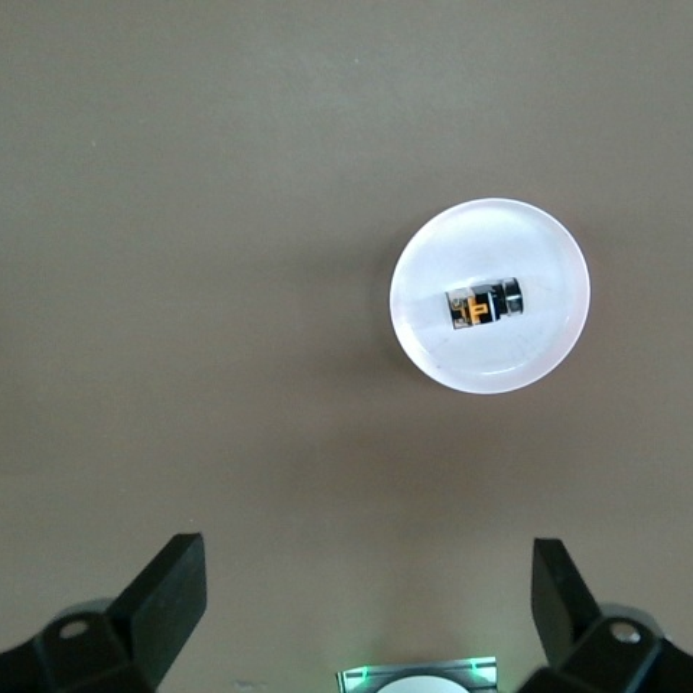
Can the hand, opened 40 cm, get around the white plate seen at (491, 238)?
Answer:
Yes.
